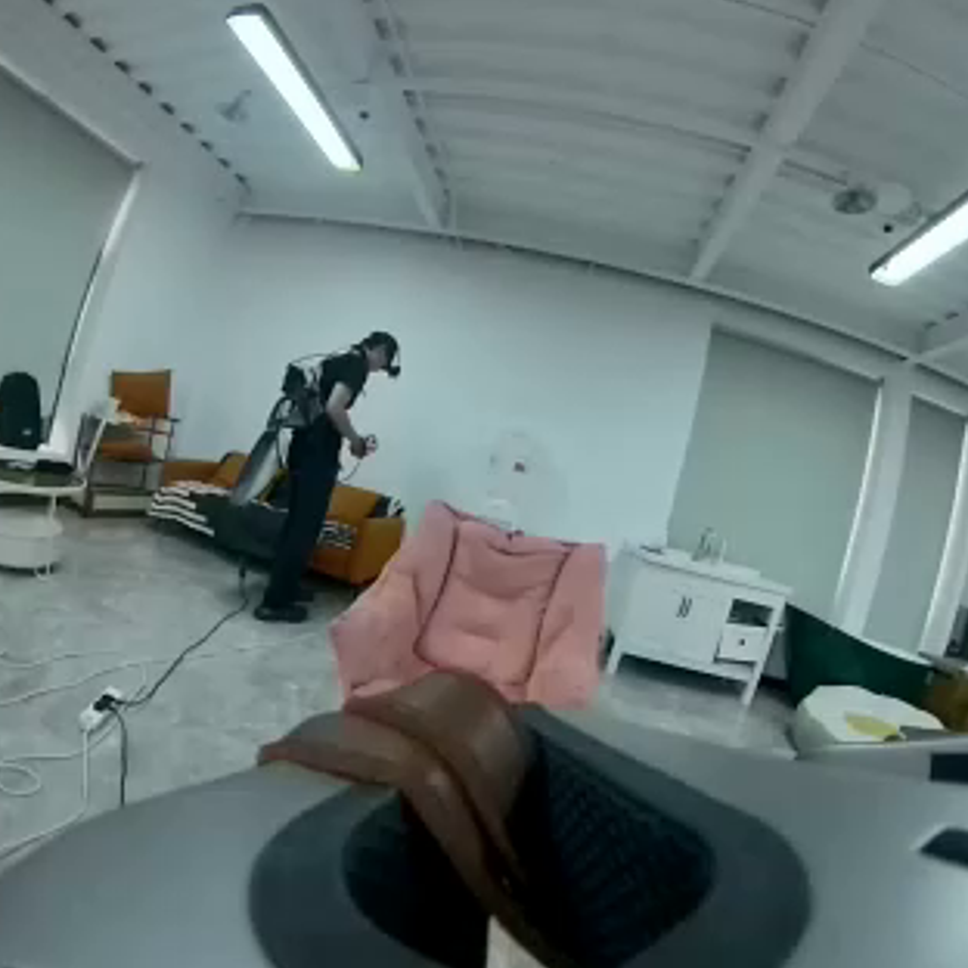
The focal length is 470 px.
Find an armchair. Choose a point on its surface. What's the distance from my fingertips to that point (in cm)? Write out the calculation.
Where the fingertips would meet: at (534, 696), depth: about 11.0 cm
Armchair: at (485, 609), depth: about 141.8 cm
Ahead = object depth - fingertip depth = 141.8 - 11.0 = 130.8 cm
Right of the fingertips: about -6.0 cm
Down from the fingertips: about 34.4 cm
Total distance = sqrt(ahead^2 + right^2 + down^2) = sqrt(130.8^2 + (-6.0)^2 + 34.4^2) = 135.4 cm
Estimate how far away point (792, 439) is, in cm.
310.0
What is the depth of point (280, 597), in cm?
215.1
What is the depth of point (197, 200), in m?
3.039
